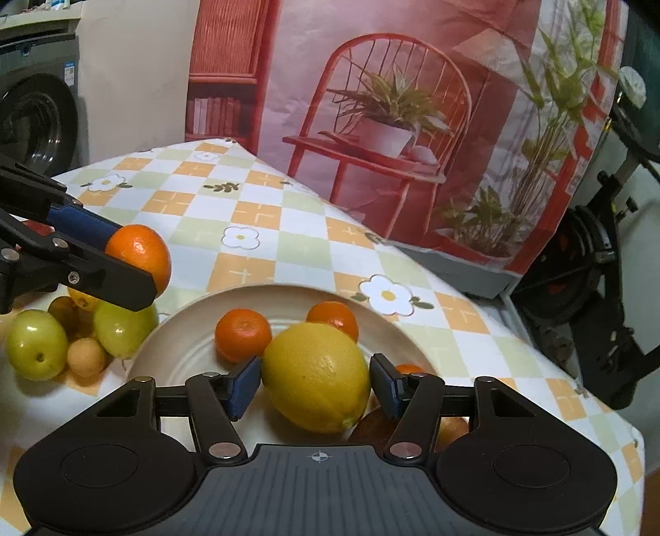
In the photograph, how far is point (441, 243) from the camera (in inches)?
36.67

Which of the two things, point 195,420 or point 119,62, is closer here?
point 195,420

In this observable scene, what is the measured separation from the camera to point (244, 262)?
276 mm

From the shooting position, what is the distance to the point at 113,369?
167 mm

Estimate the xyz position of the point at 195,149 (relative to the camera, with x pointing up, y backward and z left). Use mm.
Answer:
(243, -472, 211)

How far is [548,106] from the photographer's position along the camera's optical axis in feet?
1.915

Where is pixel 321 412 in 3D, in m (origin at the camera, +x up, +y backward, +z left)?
(-0.057, -0.133, -0.002)

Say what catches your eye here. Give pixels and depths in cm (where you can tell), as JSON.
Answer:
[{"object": "checked tablecloth", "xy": [264, 214], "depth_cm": 34.7}, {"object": "washing machine", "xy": [36, 111]}, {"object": "plate", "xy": [185, 351], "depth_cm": 18.4}, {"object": "yellow lemon", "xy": [317, 375], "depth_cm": 13.8}]

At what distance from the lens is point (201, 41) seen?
1.737 ft

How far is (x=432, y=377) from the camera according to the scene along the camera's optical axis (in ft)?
0.312

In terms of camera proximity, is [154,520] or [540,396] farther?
[540,396]

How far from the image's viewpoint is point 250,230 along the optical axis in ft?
1.042

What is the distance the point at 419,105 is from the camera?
2.138ft

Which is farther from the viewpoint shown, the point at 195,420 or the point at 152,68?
the point at 152,68

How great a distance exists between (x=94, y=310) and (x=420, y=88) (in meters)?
0.797

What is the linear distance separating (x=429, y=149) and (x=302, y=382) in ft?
2.591

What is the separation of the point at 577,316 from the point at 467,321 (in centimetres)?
96.2

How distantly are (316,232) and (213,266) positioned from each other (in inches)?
5.07
